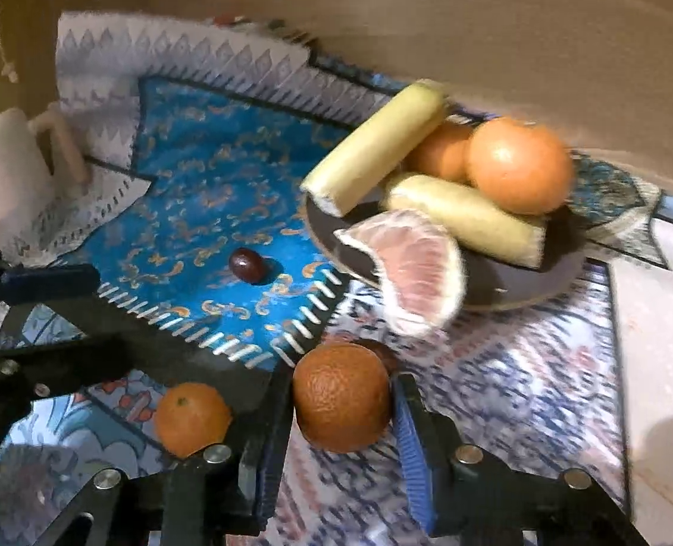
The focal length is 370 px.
The depth of the point at (x=325, y=168) is 216 millimeters.
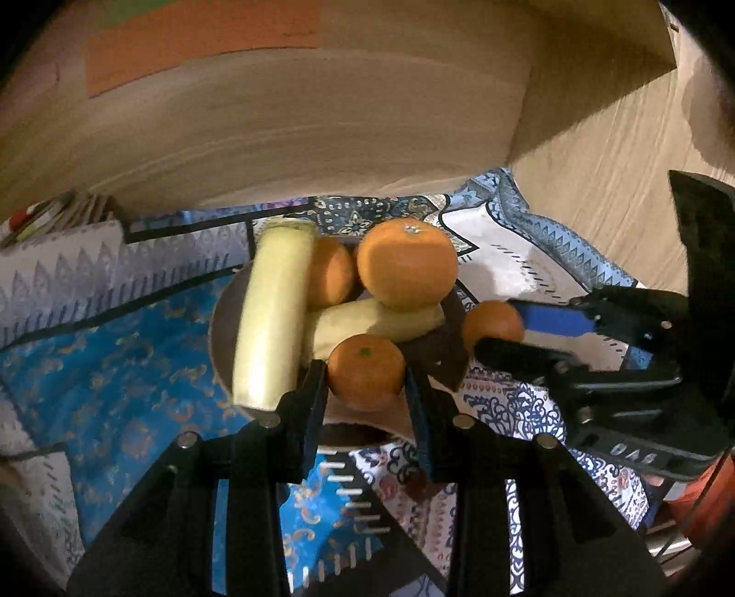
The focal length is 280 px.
The depth of the point at (x=333, y=441) is 140 millimeters.
